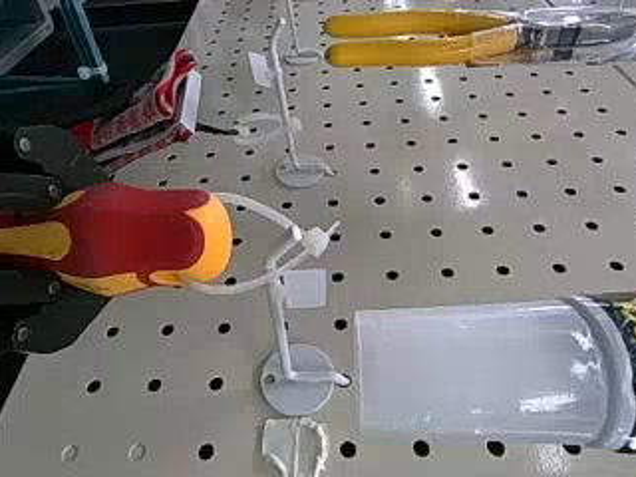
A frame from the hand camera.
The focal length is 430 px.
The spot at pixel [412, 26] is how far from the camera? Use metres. 0.243 metres
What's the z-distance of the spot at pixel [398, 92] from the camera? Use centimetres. 36.0 centimetres
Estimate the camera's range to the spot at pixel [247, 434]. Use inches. 7.1 inches
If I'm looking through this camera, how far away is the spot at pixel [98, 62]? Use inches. 11.8 inches
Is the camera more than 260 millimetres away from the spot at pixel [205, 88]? yes
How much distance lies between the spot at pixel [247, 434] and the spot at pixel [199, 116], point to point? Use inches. 10.2 inches
